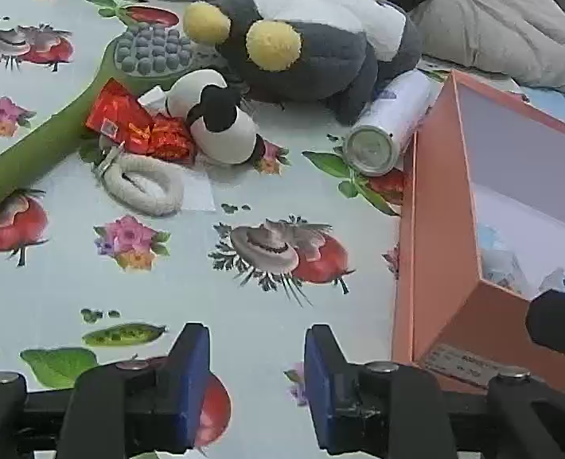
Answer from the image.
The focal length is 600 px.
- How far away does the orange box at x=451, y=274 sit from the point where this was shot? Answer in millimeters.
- Looks like 397 mm.
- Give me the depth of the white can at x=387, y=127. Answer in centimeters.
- Approximately 60 cm.
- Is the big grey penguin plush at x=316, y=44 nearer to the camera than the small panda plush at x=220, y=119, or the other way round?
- The small panda plush is nearer.
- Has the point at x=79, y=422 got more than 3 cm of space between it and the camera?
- Yes.
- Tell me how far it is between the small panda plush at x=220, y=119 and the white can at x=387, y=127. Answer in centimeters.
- Roughly 19 cm in a straight line.
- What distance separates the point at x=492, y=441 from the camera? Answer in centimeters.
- Roughly 9 cm.
